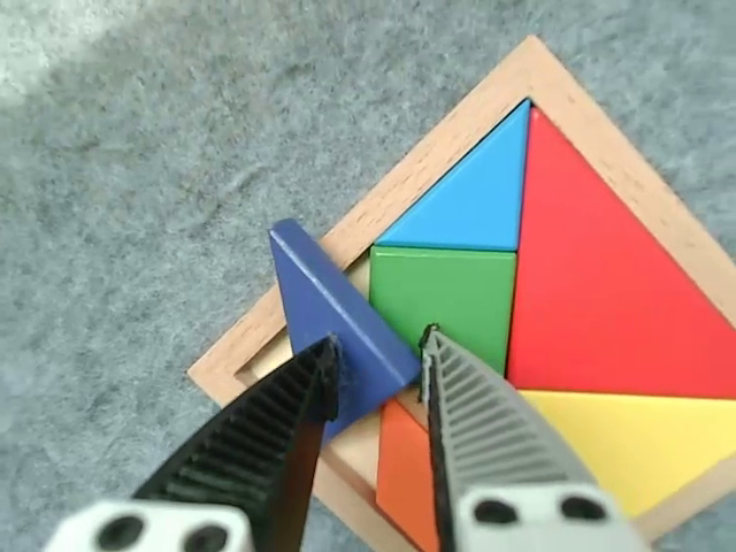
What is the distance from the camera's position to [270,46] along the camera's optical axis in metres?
0.12

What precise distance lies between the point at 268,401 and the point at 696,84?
0.12 meters

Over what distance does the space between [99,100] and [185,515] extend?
106 millimetres

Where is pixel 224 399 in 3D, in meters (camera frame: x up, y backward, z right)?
(-0.034, -0.143, -0.039)

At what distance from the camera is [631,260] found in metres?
0.12

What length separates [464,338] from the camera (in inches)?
5.17

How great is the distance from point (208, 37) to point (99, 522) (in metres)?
0.11

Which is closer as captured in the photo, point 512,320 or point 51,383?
point 512,320

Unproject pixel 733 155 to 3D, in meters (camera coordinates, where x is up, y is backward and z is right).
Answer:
(0.029, -0.122, 0.086)

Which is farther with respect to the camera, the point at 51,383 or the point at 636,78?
the point at 51,383

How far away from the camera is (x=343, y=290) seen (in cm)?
12.3

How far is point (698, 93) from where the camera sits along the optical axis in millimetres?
120

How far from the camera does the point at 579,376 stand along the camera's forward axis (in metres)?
0.13

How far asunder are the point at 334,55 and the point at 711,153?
9.2cm

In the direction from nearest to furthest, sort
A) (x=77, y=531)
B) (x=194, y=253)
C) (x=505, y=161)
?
(x=77, y=531), (x=505, y=161), (x=194, y=253)

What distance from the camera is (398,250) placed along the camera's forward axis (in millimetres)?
128

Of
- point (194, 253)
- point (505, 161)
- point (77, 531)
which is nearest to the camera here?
point (77, 531)

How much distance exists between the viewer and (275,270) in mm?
139

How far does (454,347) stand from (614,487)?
0.07 m

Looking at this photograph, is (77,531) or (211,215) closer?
(77,531)

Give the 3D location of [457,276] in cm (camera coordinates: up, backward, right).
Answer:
(0.0, -12.7, 2.2)

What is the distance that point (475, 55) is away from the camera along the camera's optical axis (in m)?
0.12

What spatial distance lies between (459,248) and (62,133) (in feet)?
0.35
